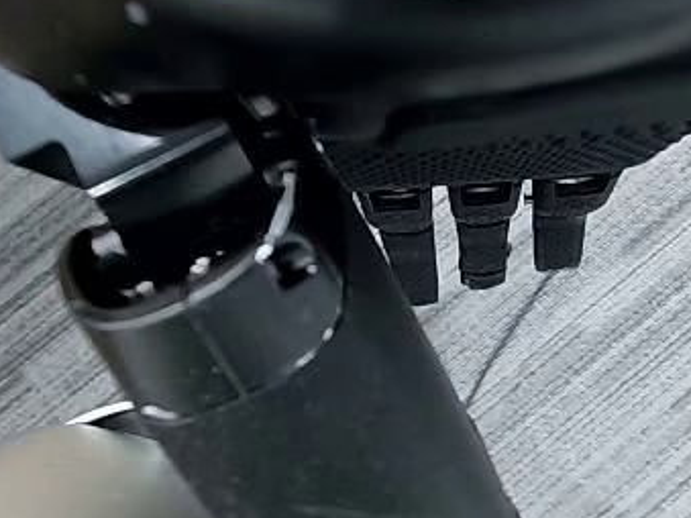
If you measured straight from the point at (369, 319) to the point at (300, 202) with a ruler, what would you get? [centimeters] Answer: 1.5 cm
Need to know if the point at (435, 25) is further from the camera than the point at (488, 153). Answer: no
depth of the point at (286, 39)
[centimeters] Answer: 5.1 cm
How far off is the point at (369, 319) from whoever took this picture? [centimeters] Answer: 6.8 cm
